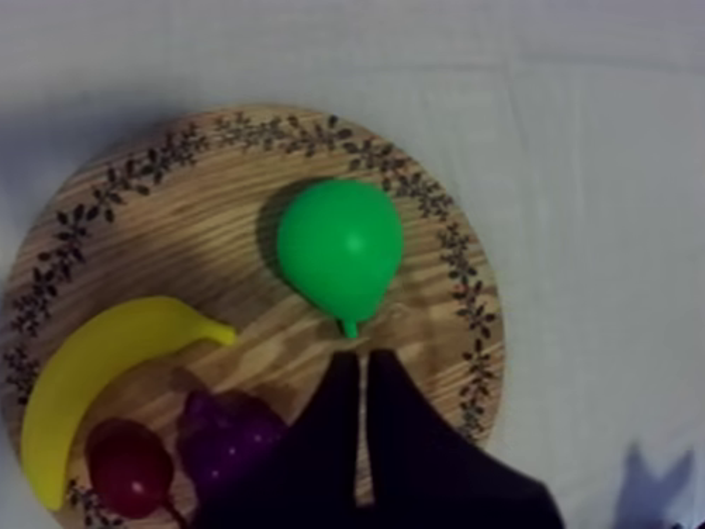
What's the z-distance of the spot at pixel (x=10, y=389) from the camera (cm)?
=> About 27.2 centimeters.
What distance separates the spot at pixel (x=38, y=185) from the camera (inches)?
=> About 11.2 inches.
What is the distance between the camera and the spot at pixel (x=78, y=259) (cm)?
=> About 28.6 centimeters.
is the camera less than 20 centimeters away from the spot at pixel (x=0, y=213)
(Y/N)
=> N.
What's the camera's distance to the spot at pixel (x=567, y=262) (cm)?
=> About 40.7 centimeters.
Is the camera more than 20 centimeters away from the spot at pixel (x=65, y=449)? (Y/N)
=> Y.
